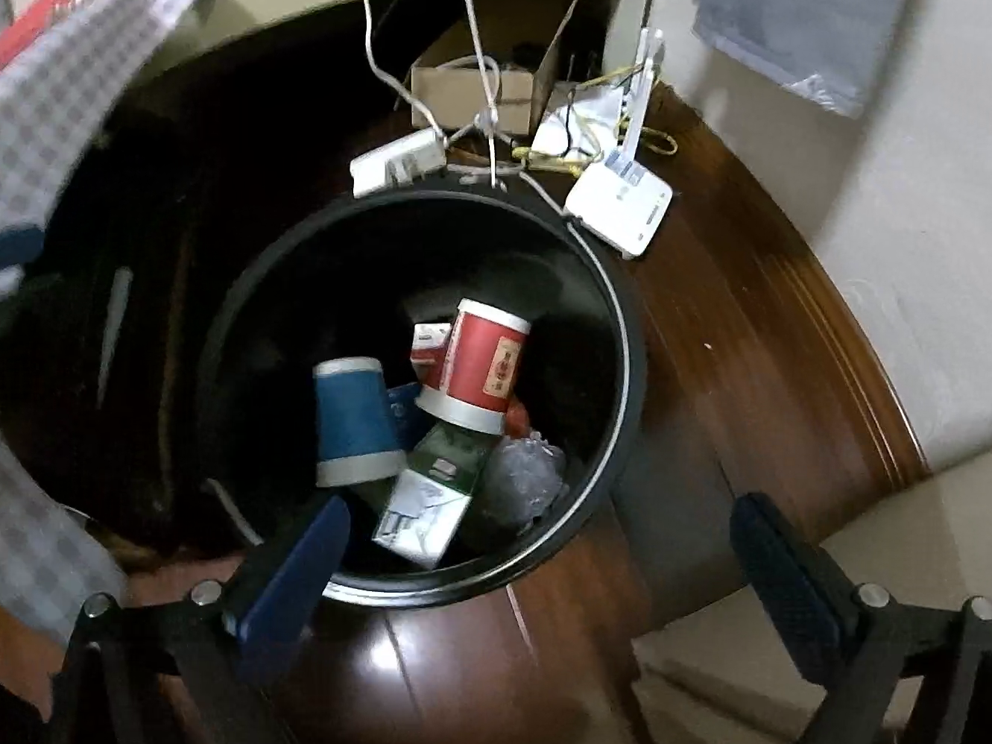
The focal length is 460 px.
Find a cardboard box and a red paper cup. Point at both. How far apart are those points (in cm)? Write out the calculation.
Cardboard box: at (452, 92), depth ≈ 58.3 cm
Red paper cup: at (468, 388), depth ≈ 30.5 cm
Difference in the image plane ≈ 42.3 cm
Depth difference = 58.3 - 30.5 = 27.8 cm
Distance = √(difference in the image plane² + depth difference²) = √(42.3² + 27.8²) = 50.6 cm
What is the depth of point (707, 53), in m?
0.520
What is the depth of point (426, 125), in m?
0.634
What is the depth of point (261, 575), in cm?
6.9
